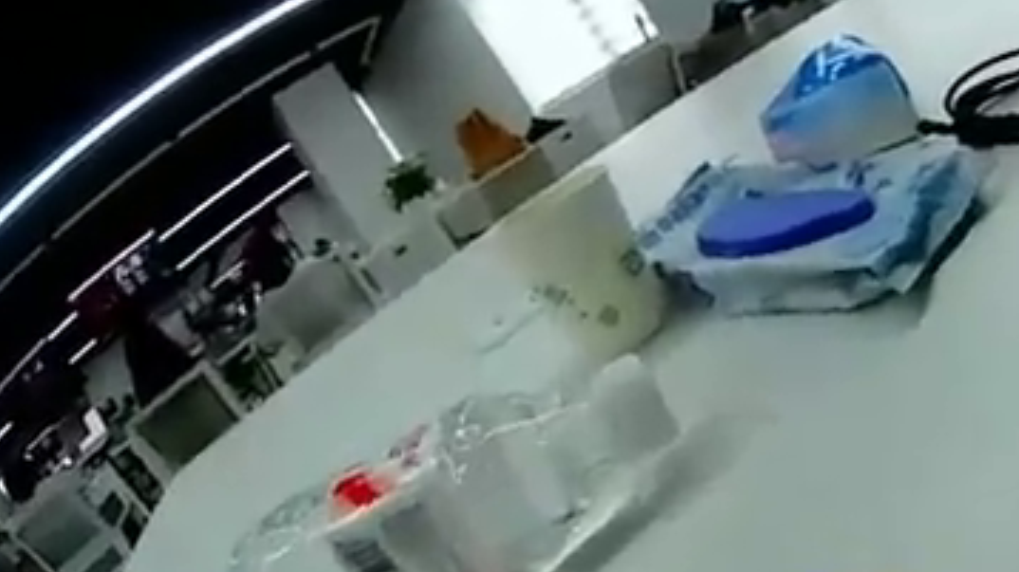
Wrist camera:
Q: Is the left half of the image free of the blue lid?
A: yes
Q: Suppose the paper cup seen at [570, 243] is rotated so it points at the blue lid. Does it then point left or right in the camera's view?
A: right
